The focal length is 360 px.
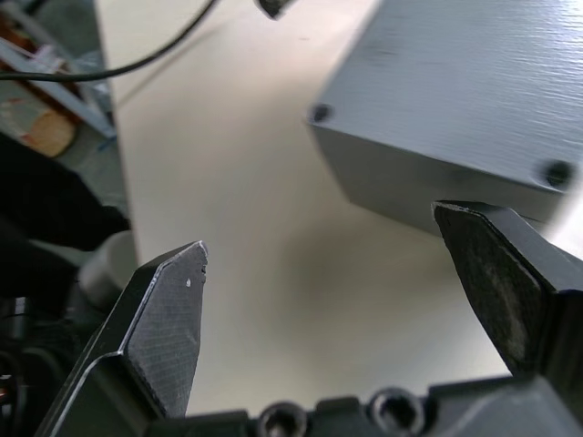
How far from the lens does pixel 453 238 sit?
0.315ft

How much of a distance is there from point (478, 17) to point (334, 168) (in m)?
0.067

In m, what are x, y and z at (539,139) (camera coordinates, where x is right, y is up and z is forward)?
(0.063, 0.020, 0.090)

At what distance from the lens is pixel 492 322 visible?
0.252 ft

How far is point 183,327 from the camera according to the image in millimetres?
82

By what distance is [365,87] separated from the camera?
0.372 feet

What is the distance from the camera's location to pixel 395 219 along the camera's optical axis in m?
0.148

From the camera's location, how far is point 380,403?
0.053 metres

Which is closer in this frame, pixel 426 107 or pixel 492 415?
pixel 492 415

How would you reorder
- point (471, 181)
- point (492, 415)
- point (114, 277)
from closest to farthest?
point (492, 415) < point (471, 181) < point (114, 277)

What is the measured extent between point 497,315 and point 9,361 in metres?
0.331

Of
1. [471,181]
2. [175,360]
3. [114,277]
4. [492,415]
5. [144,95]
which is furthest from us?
[114,277]

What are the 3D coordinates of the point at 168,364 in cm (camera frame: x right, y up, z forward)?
(-2.5, -3.0, 7.2)

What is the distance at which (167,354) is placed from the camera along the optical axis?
2.84 inches

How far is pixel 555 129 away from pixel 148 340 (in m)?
0.107

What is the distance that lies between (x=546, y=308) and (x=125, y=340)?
73mm

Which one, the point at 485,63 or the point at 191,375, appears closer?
the point at 191,375

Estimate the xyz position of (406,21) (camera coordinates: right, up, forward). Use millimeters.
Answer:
(39, 65, 118)

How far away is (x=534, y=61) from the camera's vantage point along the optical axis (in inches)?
3.89

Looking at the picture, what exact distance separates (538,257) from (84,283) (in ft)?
1.389

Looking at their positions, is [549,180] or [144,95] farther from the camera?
[144,95]

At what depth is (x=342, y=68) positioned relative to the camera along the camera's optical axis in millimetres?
118

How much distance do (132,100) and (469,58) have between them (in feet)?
0.735
